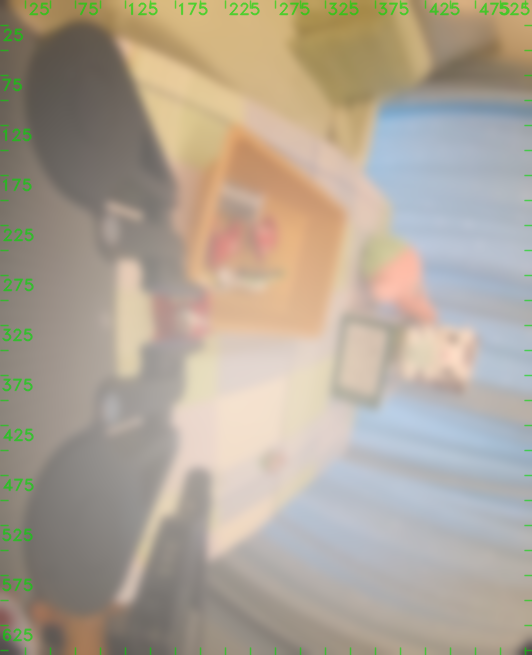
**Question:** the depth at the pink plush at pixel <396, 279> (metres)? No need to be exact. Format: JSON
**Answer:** {"value_m": 0.64}

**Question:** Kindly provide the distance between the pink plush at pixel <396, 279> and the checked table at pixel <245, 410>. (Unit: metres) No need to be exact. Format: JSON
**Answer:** {"value_m": 0.43}

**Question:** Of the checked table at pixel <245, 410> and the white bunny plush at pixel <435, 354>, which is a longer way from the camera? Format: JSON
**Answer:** {"value": "white bunny plush"}

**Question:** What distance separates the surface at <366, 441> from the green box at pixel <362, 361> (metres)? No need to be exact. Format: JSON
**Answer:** {"value_m": 0.45}

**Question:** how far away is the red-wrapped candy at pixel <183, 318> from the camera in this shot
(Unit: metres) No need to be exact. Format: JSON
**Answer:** {"value_m": 0.14}

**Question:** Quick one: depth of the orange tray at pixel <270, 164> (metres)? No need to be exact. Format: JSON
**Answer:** {"value_m": 0.32}

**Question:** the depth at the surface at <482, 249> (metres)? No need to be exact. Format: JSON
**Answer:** {"value_m": 0.79}

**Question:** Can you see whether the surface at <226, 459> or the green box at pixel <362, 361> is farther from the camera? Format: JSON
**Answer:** {"value": "green box at pixel <362, 361>"}

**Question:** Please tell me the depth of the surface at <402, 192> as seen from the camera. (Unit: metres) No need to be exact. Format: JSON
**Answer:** {"value_m": 1.04}

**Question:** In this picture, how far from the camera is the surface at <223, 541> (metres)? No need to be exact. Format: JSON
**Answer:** {"value_m": 0.50}

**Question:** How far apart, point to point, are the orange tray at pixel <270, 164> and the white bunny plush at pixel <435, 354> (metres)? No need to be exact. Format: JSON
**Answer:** {"value_m": 0.51}

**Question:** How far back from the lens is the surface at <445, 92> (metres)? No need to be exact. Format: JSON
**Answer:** {"value_m": 0.91}

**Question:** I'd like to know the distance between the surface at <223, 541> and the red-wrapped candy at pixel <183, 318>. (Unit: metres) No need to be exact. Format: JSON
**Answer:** {"value_m": 0.59}

